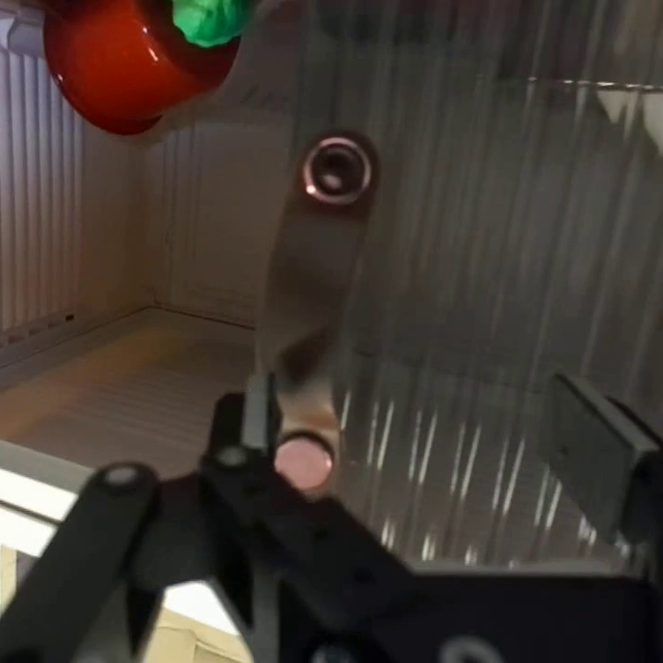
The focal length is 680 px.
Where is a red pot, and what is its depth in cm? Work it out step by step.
Pixel: (127, 64)
Edge pixels: (49, 67), (230, 67)
Span in pixels = 230 - 49 = 181 px
True span ≈ 10.8 cm
Distance = focal length * true span / span in pixels = 680 * 10.8 / 181 = 40.6 cm
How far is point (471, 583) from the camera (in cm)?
9.3
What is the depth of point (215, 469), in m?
0.118
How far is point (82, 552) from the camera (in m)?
0.095
